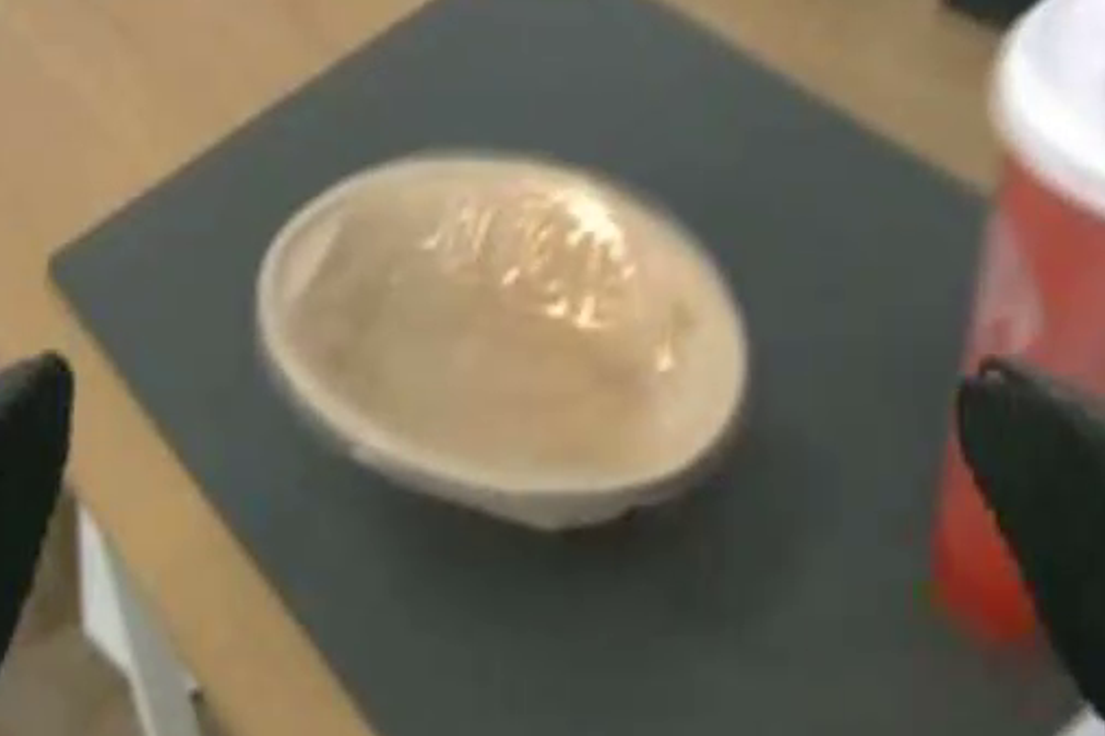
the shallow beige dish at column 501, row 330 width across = 9 inches
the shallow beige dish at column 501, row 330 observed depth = 20 inches
